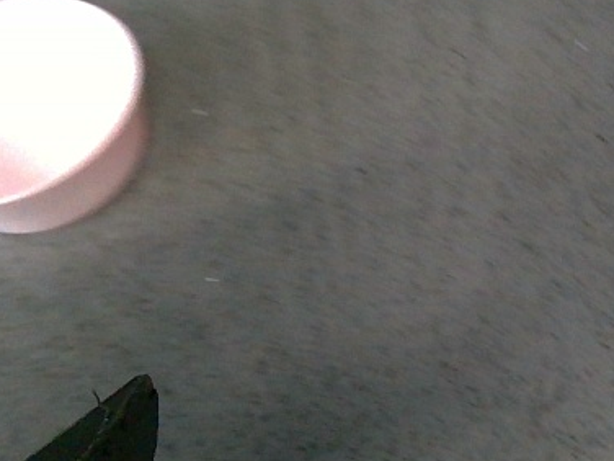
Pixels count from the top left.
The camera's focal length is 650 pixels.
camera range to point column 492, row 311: 27.6 cm
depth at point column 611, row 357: 25.9 cm
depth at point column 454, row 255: 29.3 cm
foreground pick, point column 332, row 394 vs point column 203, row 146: Point column 332, row 394
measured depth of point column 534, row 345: 26.6 cm
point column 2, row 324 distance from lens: 30.0 cm
